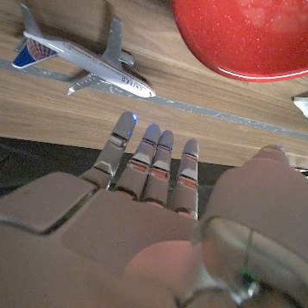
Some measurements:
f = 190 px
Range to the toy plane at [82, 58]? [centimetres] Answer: 19.5
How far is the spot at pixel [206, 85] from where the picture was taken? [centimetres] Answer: 25.4
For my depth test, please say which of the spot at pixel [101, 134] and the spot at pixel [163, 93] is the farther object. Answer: spot at pixel [101, 134]
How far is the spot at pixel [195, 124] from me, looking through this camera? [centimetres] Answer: 36.2
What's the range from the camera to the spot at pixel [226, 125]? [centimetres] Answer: 36.6
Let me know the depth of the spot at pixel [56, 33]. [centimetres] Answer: 19.5
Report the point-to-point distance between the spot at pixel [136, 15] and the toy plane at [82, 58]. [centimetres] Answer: 6.4
